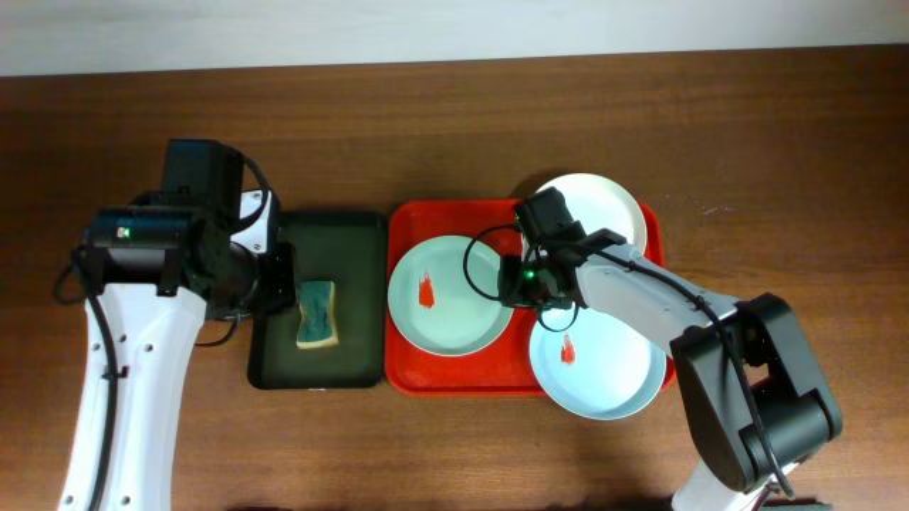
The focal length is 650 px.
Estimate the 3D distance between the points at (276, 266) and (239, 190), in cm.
9.3
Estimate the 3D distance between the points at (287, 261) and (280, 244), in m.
0.018
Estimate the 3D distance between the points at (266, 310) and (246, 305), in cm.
1.9
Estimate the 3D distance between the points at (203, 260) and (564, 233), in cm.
41.4
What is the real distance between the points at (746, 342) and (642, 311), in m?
0.089
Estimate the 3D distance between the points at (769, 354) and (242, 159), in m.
0.462
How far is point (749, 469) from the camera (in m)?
0.465
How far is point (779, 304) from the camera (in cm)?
48.4
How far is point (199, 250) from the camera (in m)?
0.445
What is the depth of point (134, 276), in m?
0.427
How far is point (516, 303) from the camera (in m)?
0.834
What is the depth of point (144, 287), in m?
0.425
